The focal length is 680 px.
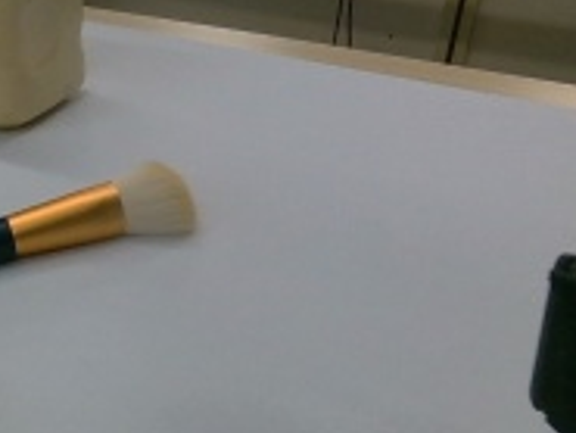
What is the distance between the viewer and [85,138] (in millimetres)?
349

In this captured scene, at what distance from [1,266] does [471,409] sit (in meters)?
0.174

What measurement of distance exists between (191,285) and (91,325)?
43 mm

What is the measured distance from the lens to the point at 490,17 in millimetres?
1488

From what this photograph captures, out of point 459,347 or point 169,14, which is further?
point 169,14

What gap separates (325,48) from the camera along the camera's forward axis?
56.3 cm

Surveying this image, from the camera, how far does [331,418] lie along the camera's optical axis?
20.9cm

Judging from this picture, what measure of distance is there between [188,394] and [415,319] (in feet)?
0.290

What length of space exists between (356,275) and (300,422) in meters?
0.079

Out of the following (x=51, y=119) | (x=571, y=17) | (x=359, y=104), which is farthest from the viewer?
(x=571, y=17)

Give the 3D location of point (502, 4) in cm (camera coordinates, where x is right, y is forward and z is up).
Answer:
(41.3, 146.7, 42.0)

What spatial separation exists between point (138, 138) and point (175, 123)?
0.088ft

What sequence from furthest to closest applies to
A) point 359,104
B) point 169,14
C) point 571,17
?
point 169,14, point 571,17, point 359,104

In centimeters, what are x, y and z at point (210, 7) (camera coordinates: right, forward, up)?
(-18.7, 161.5, 49.6)

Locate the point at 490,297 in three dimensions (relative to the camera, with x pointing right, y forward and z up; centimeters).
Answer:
(7.2, 26.8, -3.0)

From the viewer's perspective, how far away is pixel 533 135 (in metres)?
0.393

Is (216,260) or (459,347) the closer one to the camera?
(459,347)

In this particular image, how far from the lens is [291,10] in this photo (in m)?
1.563

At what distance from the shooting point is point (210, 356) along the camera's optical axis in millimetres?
225

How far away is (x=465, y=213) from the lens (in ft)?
1.044

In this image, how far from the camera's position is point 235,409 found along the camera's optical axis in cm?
20.7

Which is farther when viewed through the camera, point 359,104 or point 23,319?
point 359,104

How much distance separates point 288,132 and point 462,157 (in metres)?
0.087
